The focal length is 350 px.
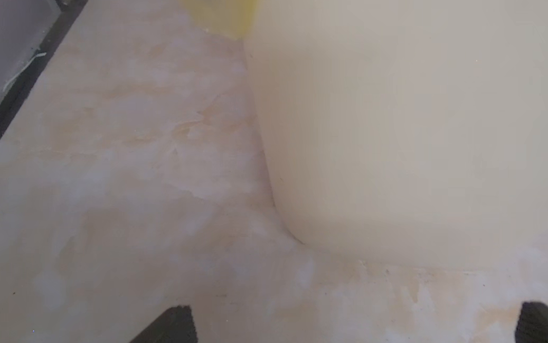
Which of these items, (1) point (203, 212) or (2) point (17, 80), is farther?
(2) point (17, 80)

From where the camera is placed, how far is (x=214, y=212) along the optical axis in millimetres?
277

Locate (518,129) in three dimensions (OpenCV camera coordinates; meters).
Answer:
(0.087, -0.014, 0.111)

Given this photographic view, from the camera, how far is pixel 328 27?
9.4cm

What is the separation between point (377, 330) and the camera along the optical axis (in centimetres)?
22.5

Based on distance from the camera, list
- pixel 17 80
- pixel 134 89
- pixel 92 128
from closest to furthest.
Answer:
pixel 92 128 < pixel 134 89 < pixel 17 80

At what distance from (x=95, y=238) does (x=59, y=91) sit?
0.15 meters

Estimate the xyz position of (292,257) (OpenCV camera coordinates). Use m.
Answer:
(0.015, 0.053, 0.255)

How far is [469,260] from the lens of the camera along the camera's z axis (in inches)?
8.73

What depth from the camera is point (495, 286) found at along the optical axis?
22.9 cm

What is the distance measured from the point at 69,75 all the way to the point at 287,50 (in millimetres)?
318

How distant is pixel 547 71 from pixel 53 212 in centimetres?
30.5

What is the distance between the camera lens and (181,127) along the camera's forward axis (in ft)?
1.05

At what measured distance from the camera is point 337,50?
0.329 feet

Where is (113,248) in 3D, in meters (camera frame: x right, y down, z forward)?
(-0.100, 0.044, 0.269)

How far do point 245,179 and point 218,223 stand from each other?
0.04m

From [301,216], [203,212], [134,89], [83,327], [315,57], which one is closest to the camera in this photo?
[315,57]

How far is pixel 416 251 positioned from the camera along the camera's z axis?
8.69 inches

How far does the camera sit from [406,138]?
4.97 inches

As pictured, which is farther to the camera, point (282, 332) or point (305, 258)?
point (305, 258)

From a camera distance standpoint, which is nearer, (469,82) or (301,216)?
(469,82)

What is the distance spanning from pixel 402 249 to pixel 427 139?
0.12 m

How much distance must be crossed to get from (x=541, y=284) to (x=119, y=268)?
285 mm
